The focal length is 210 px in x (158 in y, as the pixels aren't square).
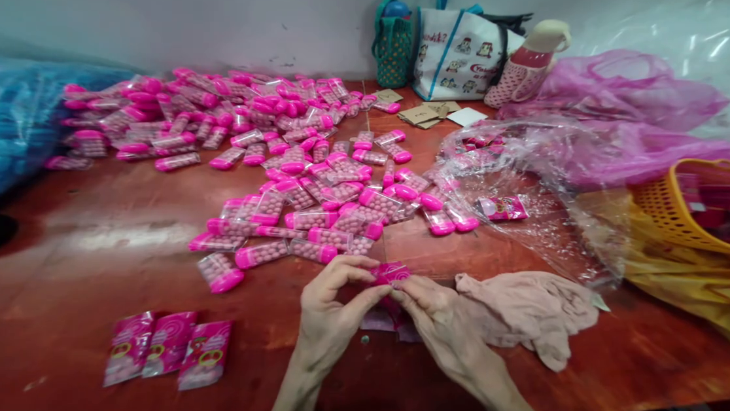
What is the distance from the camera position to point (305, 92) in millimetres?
515

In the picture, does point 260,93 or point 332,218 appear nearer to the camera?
point 332,218

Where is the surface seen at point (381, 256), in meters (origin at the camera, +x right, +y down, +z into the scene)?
(0.027, 0.101, 0.321)

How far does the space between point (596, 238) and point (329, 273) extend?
378 millimetres

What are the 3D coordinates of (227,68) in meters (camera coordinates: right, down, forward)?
(-0.377, -0.503, 0.568)

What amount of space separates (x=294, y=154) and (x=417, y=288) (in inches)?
13.61

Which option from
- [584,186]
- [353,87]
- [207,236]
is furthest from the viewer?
[353,87]

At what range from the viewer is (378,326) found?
27.2 centimetres

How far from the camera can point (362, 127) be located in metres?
0.48

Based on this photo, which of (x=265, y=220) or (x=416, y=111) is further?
(x=416, y=111)

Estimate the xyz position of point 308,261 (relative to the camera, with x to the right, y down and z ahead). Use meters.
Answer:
(-0.081, 0.109, 0.325)

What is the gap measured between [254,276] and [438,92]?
66.9 cm

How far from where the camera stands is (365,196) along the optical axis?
34.0cm

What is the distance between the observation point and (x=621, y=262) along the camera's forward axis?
25.6cm

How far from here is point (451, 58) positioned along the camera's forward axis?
1.386 feet

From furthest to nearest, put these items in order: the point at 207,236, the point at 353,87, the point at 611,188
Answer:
the point at 353,87, the point at 207,236, the point at 611,188

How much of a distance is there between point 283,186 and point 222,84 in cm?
36.4

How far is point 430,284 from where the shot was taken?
237 millimetres

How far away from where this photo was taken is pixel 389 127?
483mm

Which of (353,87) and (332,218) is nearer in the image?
(332,218)

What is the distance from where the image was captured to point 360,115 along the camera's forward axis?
1.675 ft

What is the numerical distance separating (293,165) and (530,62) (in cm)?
56.5

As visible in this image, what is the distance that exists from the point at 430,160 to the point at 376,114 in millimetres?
232
